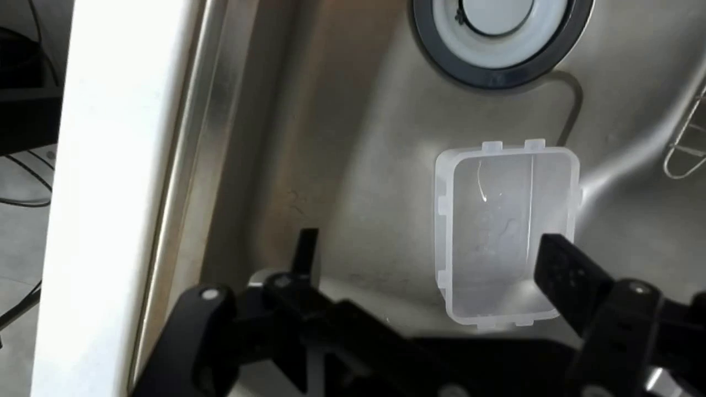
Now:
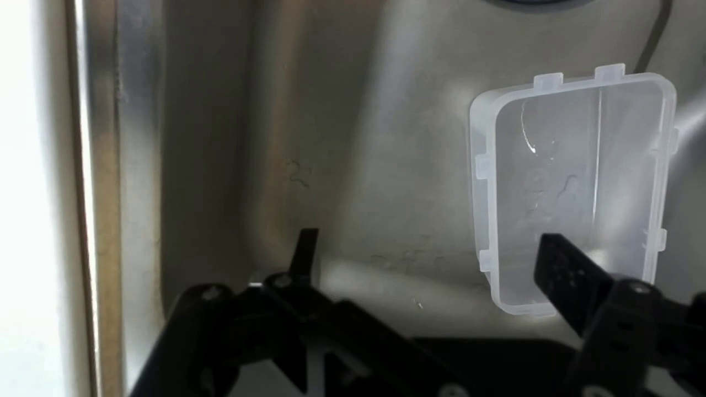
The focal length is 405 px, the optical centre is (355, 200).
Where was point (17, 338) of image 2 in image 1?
[93, 301]
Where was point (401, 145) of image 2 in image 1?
[381, 185]
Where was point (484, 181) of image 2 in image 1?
[444, 216]
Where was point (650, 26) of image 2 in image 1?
[567, 113]
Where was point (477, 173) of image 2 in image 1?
[439, 210]
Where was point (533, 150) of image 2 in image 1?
[484, 199]
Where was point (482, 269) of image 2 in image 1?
[439, 286]
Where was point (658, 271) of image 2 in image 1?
hidden
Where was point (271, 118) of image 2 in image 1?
[280, 155]
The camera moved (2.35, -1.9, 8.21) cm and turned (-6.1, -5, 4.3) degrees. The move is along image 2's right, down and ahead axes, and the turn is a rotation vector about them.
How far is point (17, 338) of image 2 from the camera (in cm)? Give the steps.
In image 1: (93, 301)
Lens distortion: small
Without the rotation = (93, 301) rotated by (6.1, 5, -4.3) degrees = (152, 269)
Shift in x = 152 - 17 = 135 px
Pixels from centre = 152 - 355 = -203 px
Depth = (focal length · move right - pixels from centre · move ahead) / shift = (405 · 2.35 - (-203) · 8.21) / 135 = (951.75 - (-1666.63)) / 135 = 2618.38 / 135 = 19.4 cm
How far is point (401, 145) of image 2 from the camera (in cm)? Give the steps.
In image 1: (381, 185)
Lens distortion: small
Without the rotation = (381, 185) rotated by (6.1, 5, -4.3) degrees = (414, 138)
Shift in x = 414 - 401 = 13 px
Pixels from centre = 414 - 355 = 59 px
Depth = (focal length · move right - pixels from centre · move ahead) / shift = (405 · 2.35 - 59 · 8.21) / 13 = (951.75 - 484.39) / 13 = 467.36 / 13 = 36.0 cm
